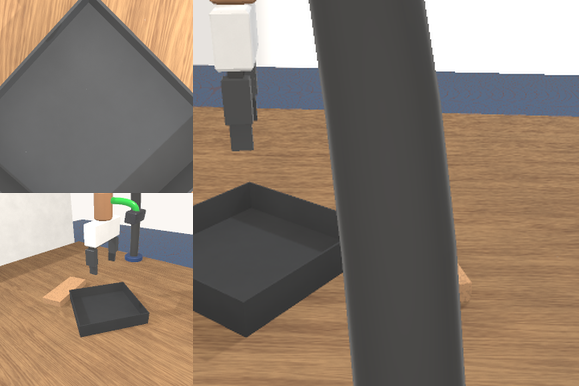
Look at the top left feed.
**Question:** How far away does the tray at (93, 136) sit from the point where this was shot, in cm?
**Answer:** Roughly 27.1 cm.

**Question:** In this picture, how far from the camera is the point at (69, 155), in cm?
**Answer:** The camera is 27.2 cm from the point at (69, 155).

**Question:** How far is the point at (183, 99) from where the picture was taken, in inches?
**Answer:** 10.6 in from the camera.

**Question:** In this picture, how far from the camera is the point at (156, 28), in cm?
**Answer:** 26.3 cm or so.

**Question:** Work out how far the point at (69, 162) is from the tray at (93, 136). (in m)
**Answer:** Best guess: 0.038 m.

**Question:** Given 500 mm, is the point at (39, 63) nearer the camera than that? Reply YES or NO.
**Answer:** YES

